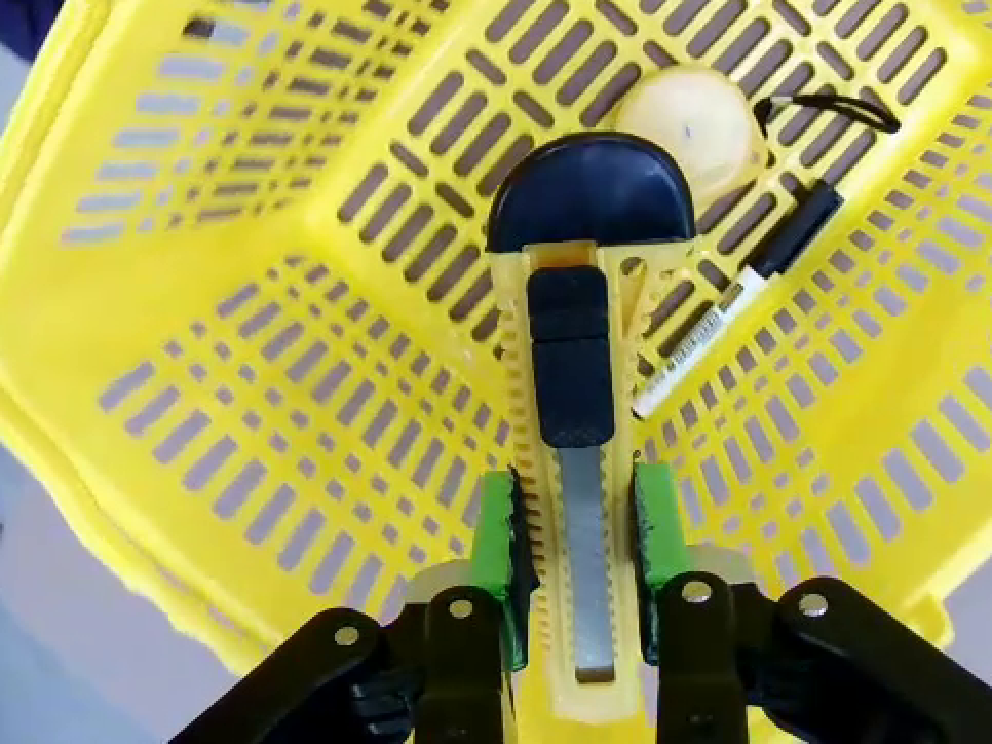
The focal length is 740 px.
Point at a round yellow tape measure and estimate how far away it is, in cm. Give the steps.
Pixel: (691, 130)
Opposite edges: (648, 78), (746, 184)
Size in the image = sqrt((746 - 648)^2 + (184 - 78)^2) = 144 px
True size ≈ 5.9 cm
Distance from the camera = focal length * true size / size in the image = 740 * 5.9 / 144 = 30.3 cm
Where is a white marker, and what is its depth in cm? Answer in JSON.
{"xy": [736, 301], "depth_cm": 32.1}
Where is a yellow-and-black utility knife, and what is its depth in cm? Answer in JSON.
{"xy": [571, 346], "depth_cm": 12.4}
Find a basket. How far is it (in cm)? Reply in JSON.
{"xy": [181, 202], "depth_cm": 23.1}
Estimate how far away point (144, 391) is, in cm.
21.1
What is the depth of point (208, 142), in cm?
21.7
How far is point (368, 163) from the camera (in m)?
0.330
